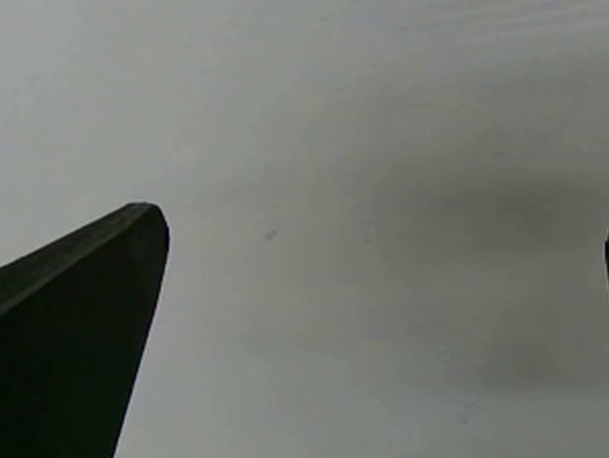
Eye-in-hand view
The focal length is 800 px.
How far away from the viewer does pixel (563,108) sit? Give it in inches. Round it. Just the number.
10
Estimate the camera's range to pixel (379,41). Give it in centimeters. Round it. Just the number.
26
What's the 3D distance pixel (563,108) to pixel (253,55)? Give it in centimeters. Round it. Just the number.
11
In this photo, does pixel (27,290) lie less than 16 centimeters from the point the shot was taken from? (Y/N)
Y
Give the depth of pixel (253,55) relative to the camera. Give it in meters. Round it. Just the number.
0.28
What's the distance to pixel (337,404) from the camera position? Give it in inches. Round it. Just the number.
13
